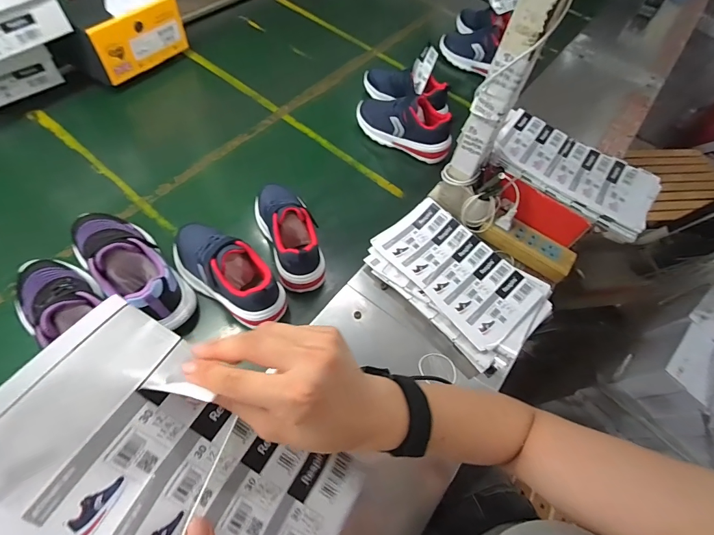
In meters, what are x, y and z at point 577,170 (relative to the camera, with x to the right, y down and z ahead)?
(0.362, -0.159, 0.595)

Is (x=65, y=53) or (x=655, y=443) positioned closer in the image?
(x=65, y=53)

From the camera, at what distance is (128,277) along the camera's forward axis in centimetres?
50.3

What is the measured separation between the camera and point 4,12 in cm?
57.1

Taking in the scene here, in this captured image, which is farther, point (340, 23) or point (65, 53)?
point (340, 23)

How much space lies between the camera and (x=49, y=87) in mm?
725

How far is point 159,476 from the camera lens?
0.228m

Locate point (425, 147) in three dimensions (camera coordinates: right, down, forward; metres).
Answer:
(0.138, -0.243, 0.734)

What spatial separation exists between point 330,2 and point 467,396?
1.475 meters

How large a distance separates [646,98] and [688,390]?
0.711 metres

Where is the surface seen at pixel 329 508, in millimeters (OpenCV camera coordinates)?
(-21, 186, 281)

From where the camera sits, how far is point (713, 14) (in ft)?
5.397

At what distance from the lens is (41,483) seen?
0.195 metres

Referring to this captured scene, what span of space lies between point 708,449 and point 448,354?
0.678 m

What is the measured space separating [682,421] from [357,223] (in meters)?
0.813

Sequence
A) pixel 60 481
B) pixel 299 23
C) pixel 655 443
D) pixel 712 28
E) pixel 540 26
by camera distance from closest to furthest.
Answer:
pixel 60 481, pixel 540 26, pixel 655 443, pixel 299 23, pixel 712 28

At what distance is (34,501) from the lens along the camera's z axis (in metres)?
0.191

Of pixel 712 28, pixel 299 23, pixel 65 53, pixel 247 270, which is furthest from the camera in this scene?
pixel 712 28

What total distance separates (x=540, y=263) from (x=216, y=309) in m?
0.531

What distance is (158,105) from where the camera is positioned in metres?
0.886

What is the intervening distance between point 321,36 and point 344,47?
0.067m

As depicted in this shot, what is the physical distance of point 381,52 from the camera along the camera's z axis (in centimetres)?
95.3

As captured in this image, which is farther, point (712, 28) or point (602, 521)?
point (712, 28)
